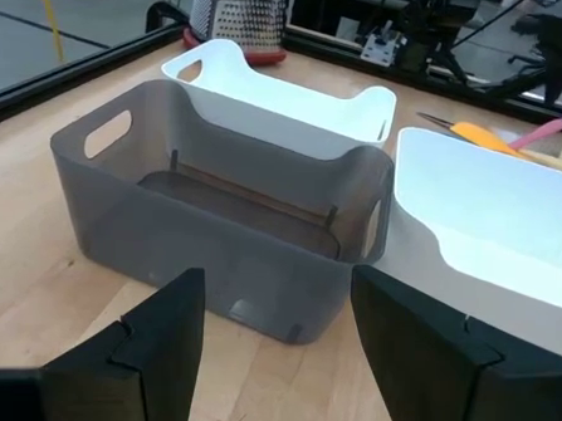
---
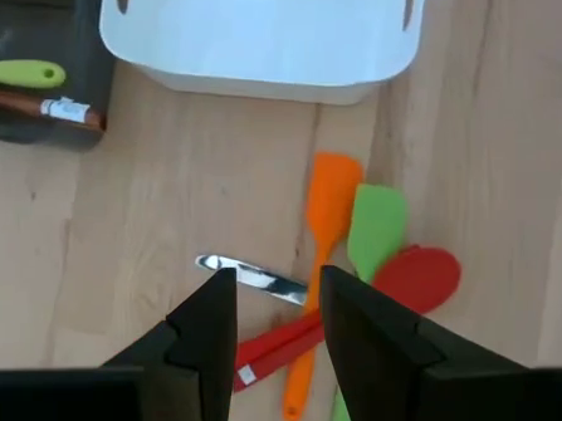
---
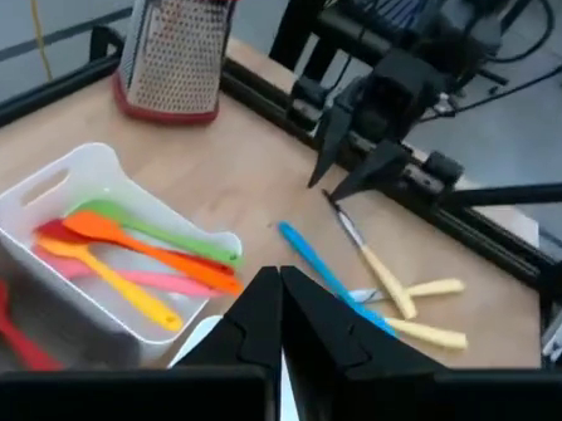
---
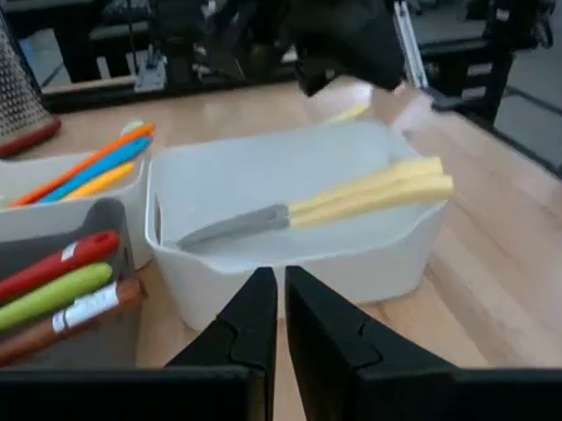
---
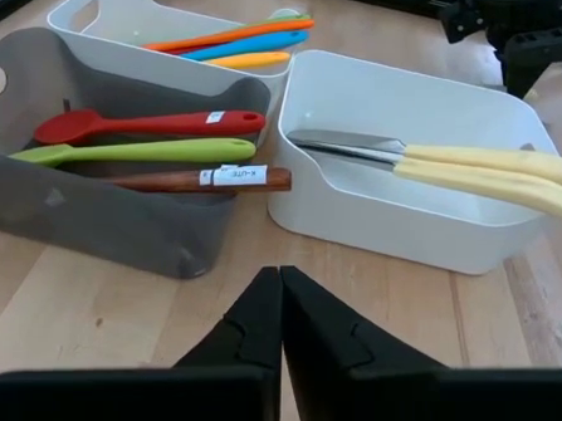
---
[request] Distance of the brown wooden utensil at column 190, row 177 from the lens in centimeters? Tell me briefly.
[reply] It's about 21.1 centimeters away.
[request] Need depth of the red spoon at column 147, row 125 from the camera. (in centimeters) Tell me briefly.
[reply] It's about 27.2 centimeters away.
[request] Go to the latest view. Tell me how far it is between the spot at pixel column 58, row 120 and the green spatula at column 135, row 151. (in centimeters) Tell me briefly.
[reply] ~12.2 centimeters
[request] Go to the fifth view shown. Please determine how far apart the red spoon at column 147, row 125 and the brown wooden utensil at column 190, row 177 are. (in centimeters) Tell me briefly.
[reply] It comes to 8.6 centimeters.
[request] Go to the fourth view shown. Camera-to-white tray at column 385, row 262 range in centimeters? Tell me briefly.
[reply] 26.8 centimeters from the camera.
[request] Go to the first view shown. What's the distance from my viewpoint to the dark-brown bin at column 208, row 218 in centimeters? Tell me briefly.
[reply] 20.3 centimeters, roughly.
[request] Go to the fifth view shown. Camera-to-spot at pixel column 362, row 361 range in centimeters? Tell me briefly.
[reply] It's about 6.1 centimeters away.
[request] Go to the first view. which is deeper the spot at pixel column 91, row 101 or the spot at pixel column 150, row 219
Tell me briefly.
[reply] Looks like the spot at pixel column 91, row 101.
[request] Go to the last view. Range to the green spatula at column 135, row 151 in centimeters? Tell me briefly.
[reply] Maybe 24.3 centimeters.
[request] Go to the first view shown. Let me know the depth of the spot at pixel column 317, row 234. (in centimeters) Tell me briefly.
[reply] Roughly 33.6 centimeters.
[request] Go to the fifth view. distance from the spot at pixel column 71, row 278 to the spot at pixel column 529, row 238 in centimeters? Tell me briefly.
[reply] That's roughly 29.4 centimeters.
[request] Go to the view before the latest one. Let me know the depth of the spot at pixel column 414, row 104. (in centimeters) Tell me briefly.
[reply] 59.7 centimeters from the camera.
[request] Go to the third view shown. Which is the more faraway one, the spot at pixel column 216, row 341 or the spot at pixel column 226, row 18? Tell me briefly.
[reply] The spot at pixel column 226, row 18.
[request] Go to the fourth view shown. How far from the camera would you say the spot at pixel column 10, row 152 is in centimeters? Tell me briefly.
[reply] 52.9 centimeters or so.
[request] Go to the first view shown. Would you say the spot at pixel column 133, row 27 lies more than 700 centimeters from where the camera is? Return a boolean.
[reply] False
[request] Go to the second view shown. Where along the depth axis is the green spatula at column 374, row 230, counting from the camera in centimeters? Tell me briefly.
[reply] Somewhere near 29.7 centimeters.
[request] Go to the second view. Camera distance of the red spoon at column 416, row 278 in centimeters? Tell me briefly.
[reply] About 30.0 centimeters.
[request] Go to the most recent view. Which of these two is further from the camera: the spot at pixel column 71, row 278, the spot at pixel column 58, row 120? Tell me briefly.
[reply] It's the spot at pixel column 58, row 120.
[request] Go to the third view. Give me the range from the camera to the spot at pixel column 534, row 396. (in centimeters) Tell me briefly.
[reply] About 3.8 centimeters from the camera.
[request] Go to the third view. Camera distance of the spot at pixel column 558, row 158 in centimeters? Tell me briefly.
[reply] Its depth is about 315.1 centimeters.
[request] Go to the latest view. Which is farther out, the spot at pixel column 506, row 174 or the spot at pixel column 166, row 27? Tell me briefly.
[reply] My answer is the spot at pixel column 166, row 27.
